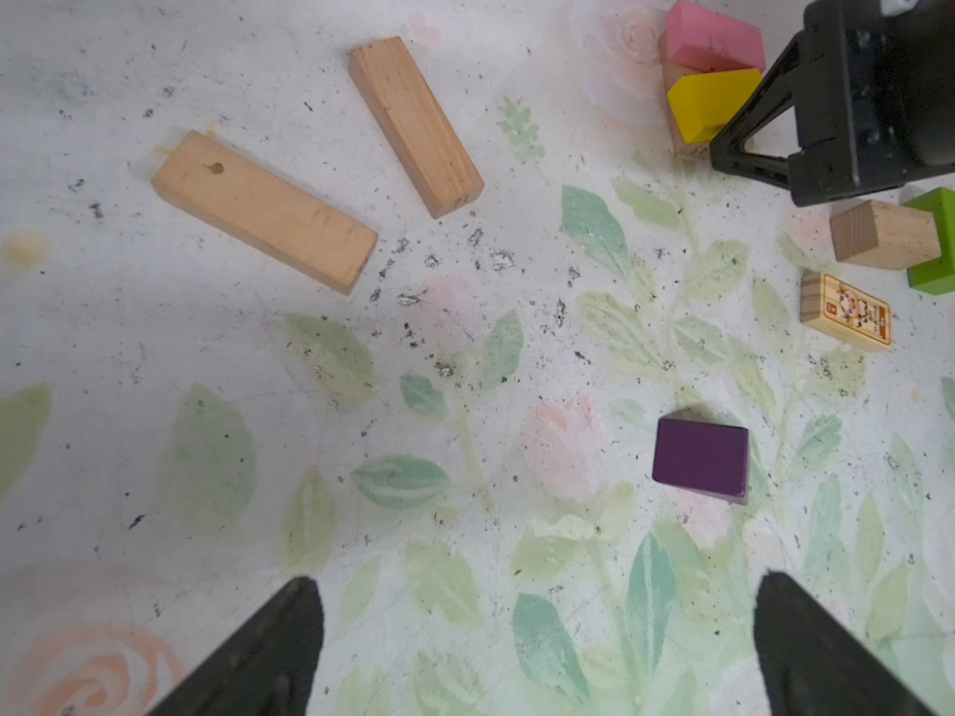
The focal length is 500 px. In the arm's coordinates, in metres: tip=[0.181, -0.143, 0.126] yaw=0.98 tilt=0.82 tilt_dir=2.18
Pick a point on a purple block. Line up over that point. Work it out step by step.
Purple block: pixel (702, 454)
Going straight down, the gripper lands at: (427, 543)
Error right in the image ≈ 0.122 m
Error up in the image ≈ 0.033 m
Image right, in the arm's axes = (cos(yaw), sin(yaw)) = (cos(0.98), sin(0.98)) = (0.557, 0.830)
Image up, in the arm's axes = (-sin(yaw), cos(yaw)) = (-0.830, 0.557)
Move = error right × image right + error up × image up = 0.122 × (0.557, 0.830) + 0.033 × (-0.830, 0.557) = (0.041, 0.120) m
New position = tip + move = (0.181, -0.143) + (0.041, 0.120) = (0.222, -0.023) m
Distance to move = √(0.041² + 0.120²) = 0.127 m
Lined up before the move (within 0.02 m)? 0.127 ≥ 0.02, so no
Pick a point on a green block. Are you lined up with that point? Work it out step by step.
Green block: pixel (950, 273)
Going straight down, the gripper lands at: (427, 543)
Error right in the image ≈ 0.325 m
Error up in the image ≈ 0.142 m
Image right, in the arm's axes = (cos(yaw), sin(yaw)) = (cos(0.98), sin(0.98)) = (0.557, 0.830)
Image up, in the arm's axes = (-sin(yaw), cos(yaw)) = (-0.830, 0.557)
Move = error right × image right + error up × image up = 0.325 × (0.557, 0.830) + 0.142 × (-0.830, 0.557) = (0.063, 0.349) m
New position = tip + move = (0.181, -0.143) + (0.063, 0.349) = (0.244, 0.206) m
Distance to move = √(0.063² + 0.349²) = 0.355 m
Lined up (within 0.02 m)? 0.355 ≥ 0.02, so no
